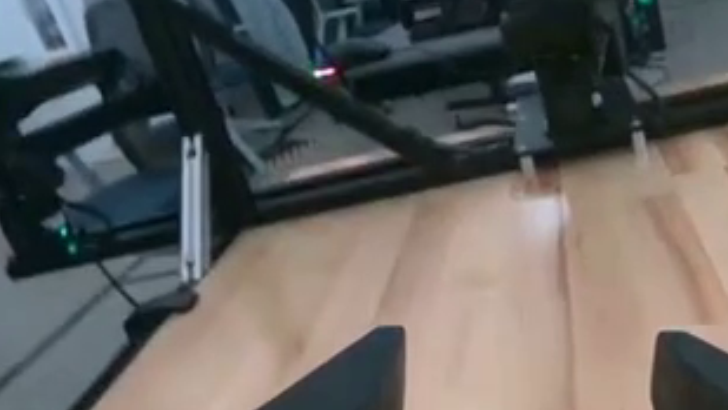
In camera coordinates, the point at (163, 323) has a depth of 675 mm.
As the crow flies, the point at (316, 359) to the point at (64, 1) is 4449 mm.
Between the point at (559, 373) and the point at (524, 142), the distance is 369 mm.
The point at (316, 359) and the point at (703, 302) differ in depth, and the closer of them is the point at (703, 302).
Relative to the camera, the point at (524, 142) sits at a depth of 750 mm.
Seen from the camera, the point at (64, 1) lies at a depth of 4498 mm.
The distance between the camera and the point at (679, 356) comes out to 90 mm.
